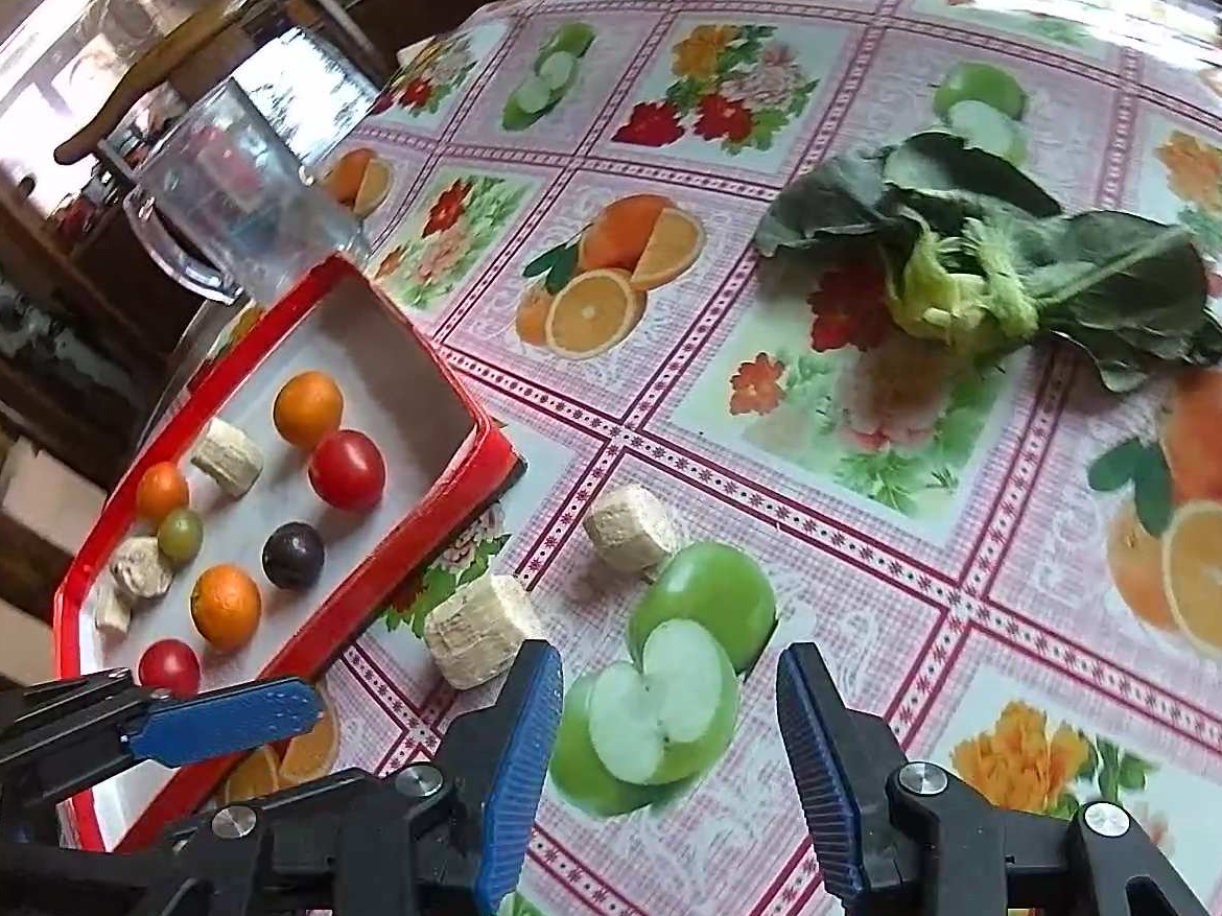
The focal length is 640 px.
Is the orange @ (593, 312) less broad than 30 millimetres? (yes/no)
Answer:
no
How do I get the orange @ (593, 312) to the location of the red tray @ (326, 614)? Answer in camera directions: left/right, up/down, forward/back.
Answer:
left 85 millimetres, down 115 millimetres, back 63 millimetres
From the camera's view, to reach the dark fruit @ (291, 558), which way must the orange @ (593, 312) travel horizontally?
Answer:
left
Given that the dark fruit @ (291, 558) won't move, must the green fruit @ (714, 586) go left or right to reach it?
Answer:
left
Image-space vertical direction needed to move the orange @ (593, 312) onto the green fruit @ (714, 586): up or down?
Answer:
down
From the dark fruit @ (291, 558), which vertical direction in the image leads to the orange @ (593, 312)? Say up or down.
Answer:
up
